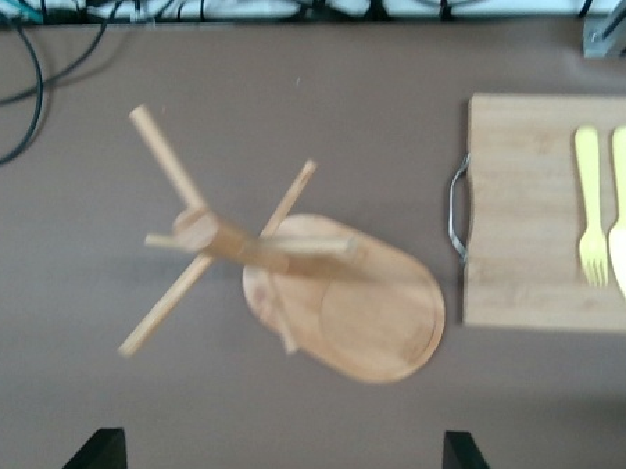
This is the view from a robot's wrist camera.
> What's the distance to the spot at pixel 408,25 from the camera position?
Somewhere near 59.5 centimeters.
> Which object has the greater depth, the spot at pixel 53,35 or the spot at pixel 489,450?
The spot at pixel 53,35 is the farther one.
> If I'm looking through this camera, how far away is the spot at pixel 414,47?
Somewhere near 59.2 centimeters.
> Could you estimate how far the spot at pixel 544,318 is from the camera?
I'd say 52.9 centimeters.
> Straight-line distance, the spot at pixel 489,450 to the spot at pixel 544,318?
About 14.6 centimeters.
